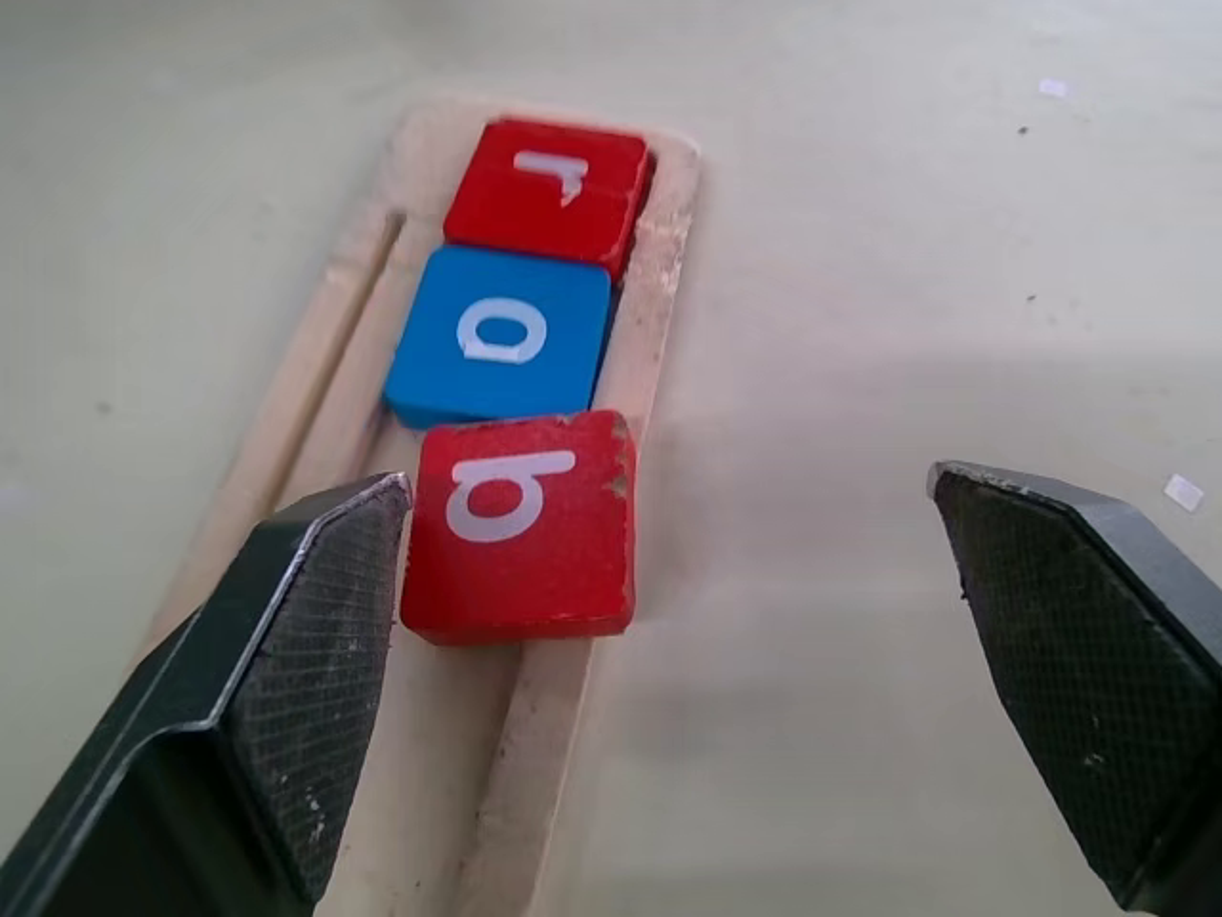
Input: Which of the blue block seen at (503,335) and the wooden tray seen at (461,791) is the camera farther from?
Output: I'd go with the blue block.
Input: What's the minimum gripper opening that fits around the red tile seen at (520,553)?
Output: About 30 millimeters across.
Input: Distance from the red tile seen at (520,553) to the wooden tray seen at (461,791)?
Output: Best guess: 34 millimeters.
